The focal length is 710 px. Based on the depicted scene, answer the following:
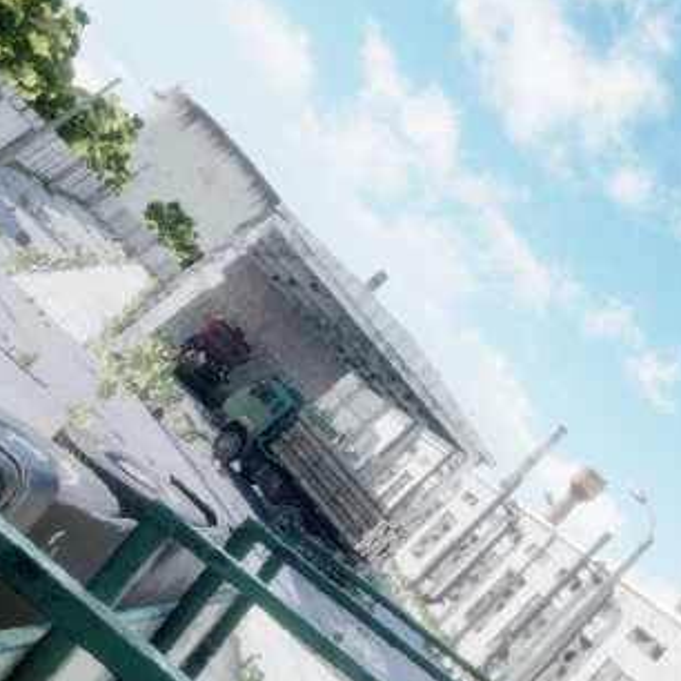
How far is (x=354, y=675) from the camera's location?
9.58 ft

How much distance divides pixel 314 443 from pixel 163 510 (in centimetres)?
2442

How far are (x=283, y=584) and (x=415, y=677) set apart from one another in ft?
31.1

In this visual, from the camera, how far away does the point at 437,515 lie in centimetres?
6644

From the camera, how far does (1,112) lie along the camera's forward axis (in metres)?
13.3

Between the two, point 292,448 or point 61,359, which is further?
point 292,448

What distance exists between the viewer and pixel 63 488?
13.1ft

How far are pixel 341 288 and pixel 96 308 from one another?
40.1ft

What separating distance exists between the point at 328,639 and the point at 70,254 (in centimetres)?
4261

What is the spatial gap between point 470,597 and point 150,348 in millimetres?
31148

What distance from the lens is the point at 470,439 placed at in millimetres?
30338

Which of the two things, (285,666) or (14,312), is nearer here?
(285,666)

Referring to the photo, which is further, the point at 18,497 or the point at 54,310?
the point at 54,310

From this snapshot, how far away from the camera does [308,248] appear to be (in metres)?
28.5

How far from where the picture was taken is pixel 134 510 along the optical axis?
514 centimetres

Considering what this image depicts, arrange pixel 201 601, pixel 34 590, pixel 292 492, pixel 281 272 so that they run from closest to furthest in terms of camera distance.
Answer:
pixel 34 590 < pixel 201 601 < pixel 292 492 < pixel 281 272

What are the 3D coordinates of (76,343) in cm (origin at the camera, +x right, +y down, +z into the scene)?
(-798, 13, 2468)

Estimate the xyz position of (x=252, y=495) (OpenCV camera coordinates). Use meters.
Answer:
(-3.16, 6.18, 29.51)

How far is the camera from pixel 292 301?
48.8 metres

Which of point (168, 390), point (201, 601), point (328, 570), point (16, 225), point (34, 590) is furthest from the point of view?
point (16, 225)

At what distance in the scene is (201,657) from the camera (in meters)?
5.80

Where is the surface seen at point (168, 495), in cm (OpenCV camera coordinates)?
(-127, 122, 595)

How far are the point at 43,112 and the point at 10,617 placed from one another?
7319 cm
